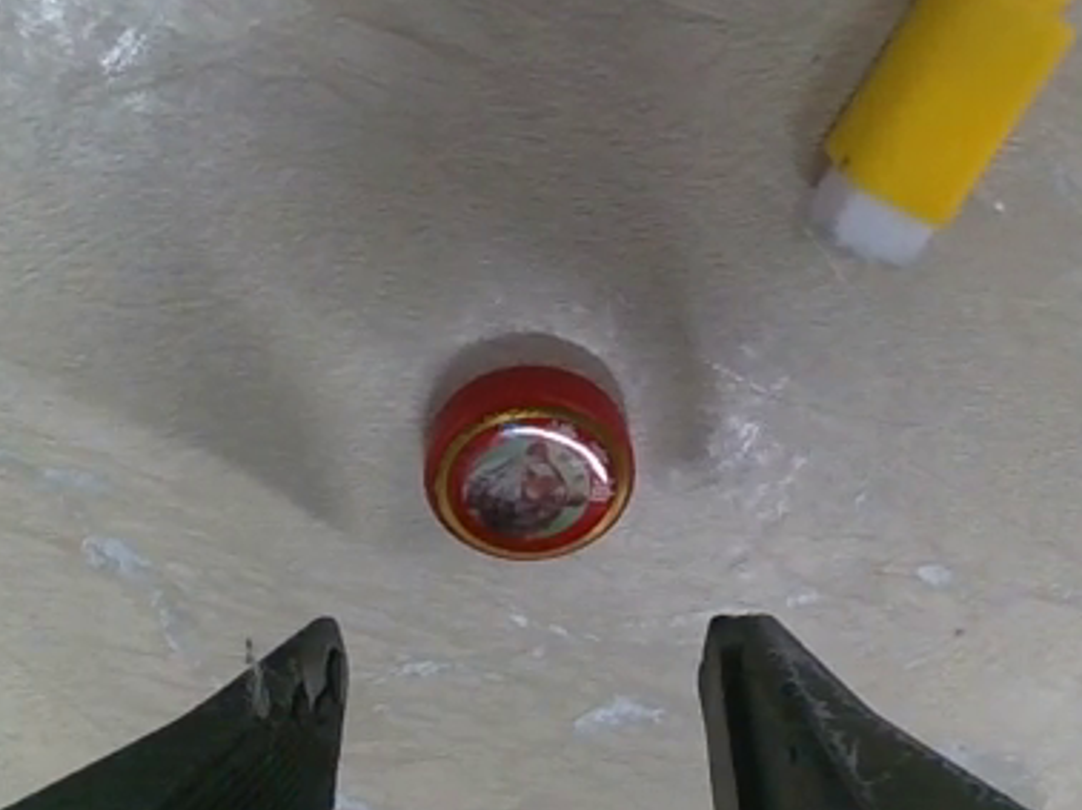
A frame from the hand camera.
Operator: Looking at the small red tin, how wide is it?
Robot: 2.5 cm
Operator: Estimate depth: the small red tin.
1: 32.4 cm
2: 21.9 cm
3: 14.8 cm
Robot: 3
